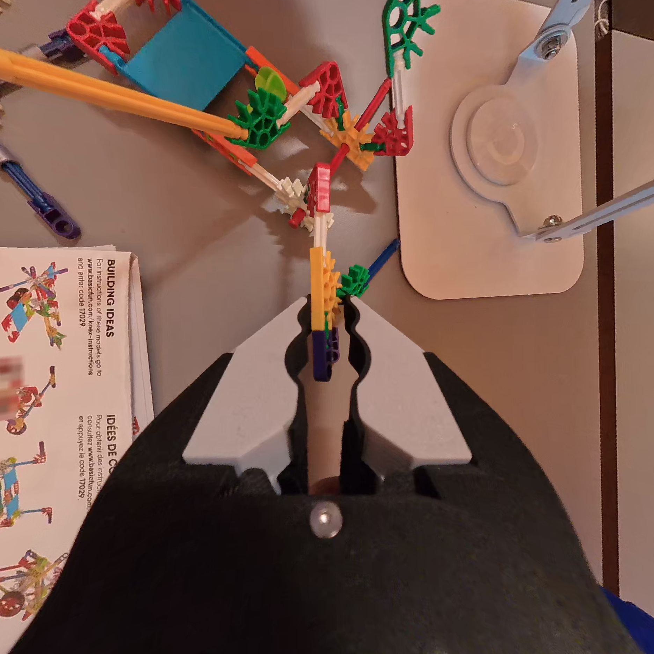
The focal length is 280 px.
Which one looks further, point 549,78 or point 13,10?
point 549,78

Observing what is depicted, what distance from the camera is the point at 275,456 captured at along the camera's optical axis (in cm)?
6.9

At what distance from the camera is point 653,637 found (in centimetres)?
16.3

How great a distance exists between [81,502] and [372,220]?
22.9cm

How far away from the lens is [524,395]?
0.23 m

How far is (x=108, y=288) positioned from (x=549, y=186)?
0.32 meters

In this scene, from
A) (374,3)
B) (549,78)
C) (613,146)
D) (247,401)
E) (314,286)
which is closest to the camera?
(247,401)

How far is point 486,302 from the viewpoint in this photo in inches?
8.60

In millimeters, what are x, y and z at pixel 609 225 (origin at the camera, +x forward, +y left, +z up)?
(246, -251, 89)

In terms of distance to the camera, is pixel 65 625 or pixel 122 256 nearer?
pixel 65 625

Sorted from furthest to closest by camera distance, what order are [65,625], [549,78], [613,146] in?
1. [613,146]
2. [549,78]
3. [65,625]

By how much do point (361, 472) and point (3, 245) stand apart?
0.801 feet

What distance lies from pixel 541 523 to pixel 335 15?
281 millimetres

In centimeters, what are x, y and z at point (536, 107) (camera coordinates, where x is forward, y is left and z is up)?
(21.7, -16.4, 17.1)

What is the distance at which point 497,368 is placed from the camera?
0.22 meters

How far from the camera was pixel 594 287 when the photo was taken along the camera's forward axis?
9.58 inches

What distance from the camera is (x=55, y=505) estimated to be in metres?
0.14

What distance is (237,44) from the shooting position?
155 millimetres

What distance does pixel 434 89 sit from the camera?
0.660 ft

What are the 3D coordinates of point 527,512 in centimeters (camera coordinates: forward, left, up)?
(5.4, -3.9, -3.6)

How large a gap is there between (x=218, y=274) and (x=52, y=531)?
150 mm

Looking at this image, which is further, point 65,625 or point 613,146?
point 613,146

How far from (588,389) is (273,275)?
284 mm
